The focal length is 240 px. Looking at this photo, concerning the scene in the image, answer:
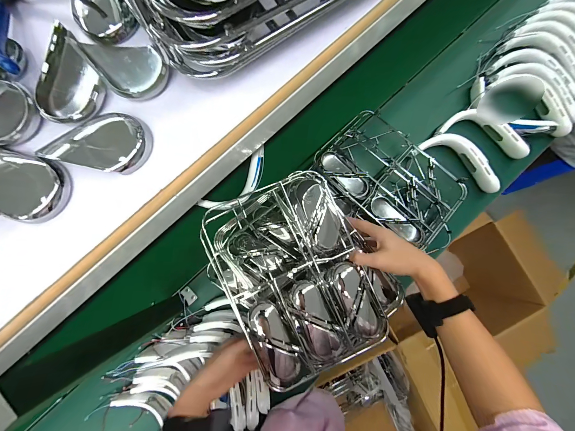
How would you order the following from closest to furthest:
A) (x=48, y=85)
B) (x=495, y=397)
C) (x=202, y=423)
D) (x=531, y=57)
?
(x=48, y=85)
(x=495, y=397)
(x=202, y=423)
(x=531, y=57)

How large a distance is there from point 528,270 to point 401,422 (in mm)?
832

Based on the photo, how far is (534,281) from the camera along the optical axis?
102.6cm

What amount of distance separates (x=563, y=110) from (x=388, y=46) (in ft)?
1.57

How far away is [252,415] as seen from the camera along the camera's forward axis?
0.51m

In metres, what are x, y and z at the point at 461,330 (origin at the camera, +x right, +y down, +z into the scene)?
(0.245, 0.161, 0.342)

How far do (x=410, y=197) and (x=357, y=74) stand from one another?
405 millimetres

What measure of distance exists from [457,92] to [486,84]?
77 millimetres

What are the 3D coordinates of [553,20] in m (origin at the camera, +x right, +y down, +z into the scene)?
(0.717, -0.525, 0.657)

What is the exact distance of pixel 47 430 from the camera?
2.183 feet

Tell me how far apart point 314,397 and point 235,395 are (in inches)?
7.54

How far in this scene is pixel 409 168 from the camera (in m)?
0.65

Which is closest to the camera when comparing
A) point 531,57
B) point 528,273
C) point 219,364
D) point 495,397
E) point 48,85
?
point 48,85

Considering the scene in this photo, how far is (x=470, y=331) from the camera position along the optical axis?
0.34 metres

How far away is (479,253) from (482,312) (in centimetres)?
44.6

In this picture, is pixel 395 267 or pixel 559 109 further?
pixel 559 109

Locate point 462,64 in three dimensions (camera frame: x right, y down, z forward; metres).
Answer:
(0.491, -0.423, 0.684)

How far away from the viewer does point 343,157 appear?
1.968 feet

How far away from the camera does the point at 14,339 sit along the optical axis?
196mm

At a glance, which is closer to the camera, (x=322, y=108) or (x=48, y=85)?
(x=48, y=85)

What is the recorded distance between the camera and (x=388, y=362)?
1096mm

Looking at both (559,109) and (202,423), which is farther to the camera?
(559,109)

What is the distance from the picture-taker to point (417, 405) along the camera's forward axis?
100.6 cm
